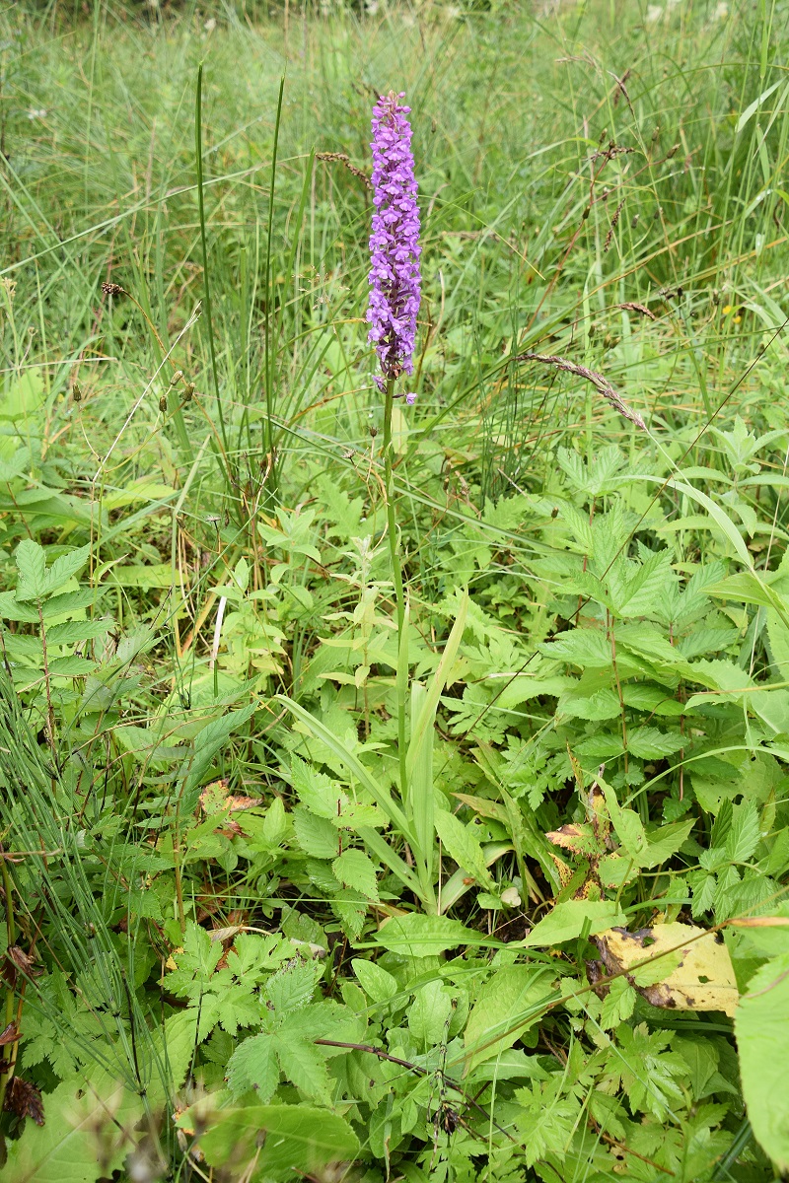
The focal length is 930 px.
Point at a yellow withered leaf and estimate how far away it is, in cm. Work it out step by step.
Location: (680, 964)
Opposite edges: (593, 937), (736, 988)
Size in the image = √((736 - 593)² + (988 - 937)²) = 152 px
Real size ≈ 6.8 cm
Depth = focal length × real size / size in the image = 930 × 6.8 / 152 = 41.6 cm
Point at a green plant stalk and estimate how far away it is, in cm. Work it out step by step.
Location: (397, 581)
Opposite edges: (387, 382), (404, 798)
Size in the image = √((404 - 387)² + (798 - 382)²) = 416 px
Real size ≈ 20.1 cm
Depth = focal length × real size / size in the image = 930 × 20.1 / 416 = 44.9 cm
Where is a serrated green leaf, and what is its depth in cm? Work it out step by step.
Location: (463, 846)
Opposite edges: (437, 809), (491, 886)
Size in the image = √((491 - 437)² + (886 - 809)²) = 94 px
Real size ≈ 4.9 cm
Depth = focal length × real size / size in the image = 930 × 4.9 / 94 = 48.5 cm
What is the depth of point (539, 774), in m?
0.512
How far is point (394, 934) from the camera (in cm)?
46.0
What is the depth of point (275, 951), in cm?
43.1
